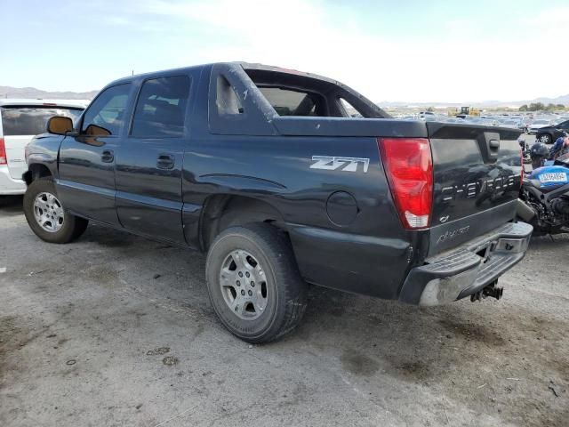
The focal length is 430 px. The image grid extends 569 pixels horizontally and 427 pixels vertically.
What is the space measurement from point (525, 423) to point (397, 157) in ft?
5.01

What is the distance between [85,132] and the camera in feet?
14.1

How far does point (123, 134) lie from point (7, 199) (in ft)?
18.0

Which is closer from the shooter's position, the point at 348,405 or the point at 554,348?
the point at 348,405

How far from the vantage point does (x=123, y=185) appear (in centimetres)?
377

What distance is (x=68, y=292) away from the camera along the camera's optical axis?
380cm

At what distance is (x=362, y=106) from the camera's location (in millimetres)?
4211

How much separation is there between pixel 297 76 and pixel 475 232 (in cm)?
200

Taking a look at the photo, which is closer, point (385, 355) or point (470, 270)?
point (470, 270)

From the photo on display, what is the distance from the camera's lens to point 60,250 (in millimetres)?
4961

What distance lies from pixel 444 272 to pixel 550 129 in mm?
28164

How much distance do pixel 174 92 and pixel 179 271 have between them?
1.80 m

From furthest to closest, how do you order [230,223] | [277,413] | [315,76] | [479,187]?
[315,76]
[230,223]
[479,187]
[277,413]

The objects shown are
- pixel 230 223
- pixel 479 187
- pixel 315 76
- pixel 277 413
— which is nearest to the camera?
pixel 277 413

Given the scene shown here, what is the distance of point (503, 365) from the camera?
9.06 ft

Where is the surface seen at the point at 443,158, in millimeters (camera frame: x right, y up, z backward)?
(861, 297, -2332)

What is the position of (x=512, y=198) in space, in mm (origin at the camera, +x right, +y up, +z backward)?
(1734, 112, -3270)

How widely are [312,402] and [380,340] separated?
35.0 inches

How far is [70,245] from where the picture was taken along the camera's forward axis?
5133mm

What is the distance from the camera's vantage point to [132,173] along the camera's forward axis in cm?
365

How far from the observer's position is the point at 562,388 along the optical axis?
2529mm

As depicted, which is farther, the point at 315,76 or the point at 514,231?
the point at 315,76

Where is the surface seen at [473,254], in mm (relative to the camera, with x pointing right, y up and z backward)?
(1115, -244, -2537)
